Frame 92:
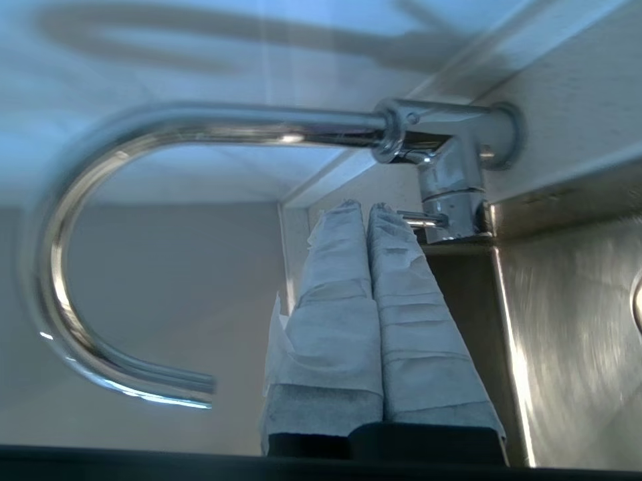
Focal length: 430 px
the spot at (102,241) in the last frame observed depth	59.0 cm.
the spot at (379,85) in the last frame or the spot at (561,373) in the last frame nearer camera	The spot at (379,85) in the last frame.
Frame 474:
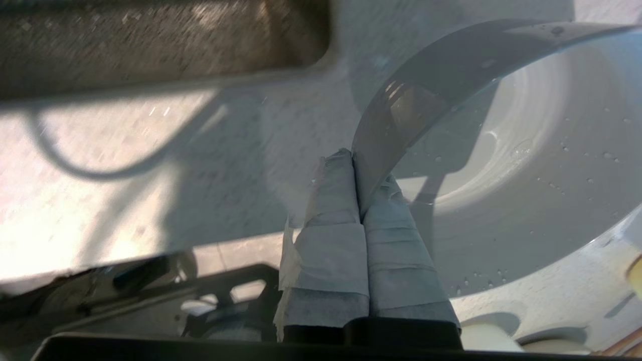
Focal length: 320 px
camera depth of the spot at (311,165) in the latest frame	19.0 cm.
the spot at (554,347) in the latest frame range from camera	38.5 cm.
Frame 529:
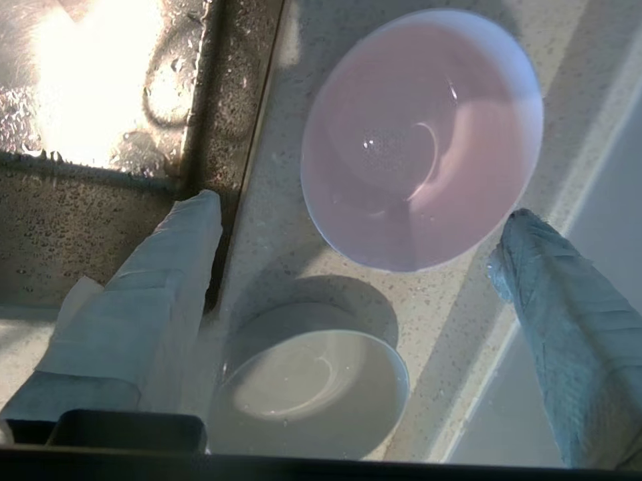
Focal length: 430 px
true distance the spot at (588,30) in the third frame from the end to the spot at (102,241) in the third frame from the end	58.8 cm.
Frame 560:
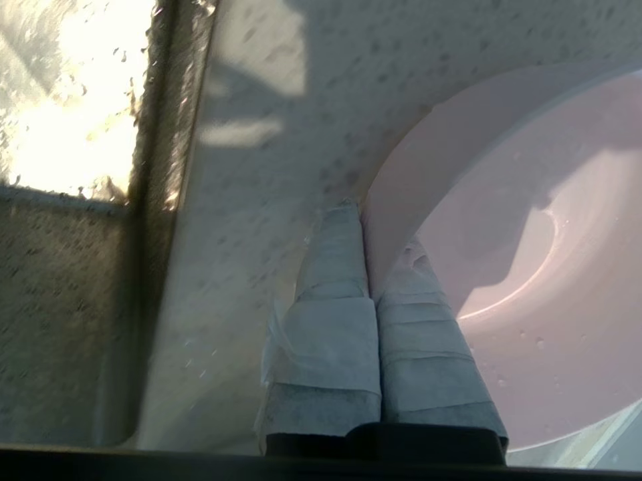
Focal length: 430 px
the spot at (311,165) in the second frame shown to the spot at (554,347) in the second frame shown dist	40.8 cm.
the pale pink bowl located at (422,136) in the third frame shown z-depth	25.0 cm.
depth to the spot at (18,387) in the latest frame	19.6 cm.
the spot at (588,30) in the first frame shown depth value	27.1 cm.
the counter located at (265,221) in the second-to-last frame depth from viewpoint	24.8 cm.
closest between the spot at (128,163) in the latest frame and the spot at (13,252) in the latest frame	The spot at (13,252) in the latest frame.
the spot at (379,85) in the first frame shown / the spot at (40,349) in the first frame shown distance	53.6 cm.
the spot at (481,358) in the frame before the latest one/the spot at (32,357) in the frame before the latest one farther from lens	The spot at (481,358) in the frame before the latest one.
